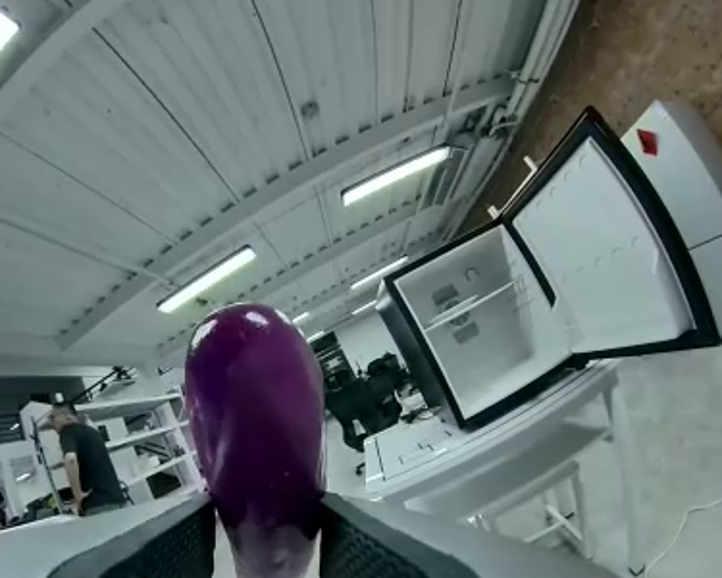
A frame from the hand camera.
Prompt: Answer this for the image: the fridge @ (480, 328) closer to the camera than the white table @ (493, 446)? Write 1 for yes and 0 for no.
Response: 0

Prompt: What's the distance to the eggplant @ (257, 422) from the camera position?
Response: 0.07 m

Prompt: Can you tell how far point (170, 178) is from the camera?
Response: 1.84 m

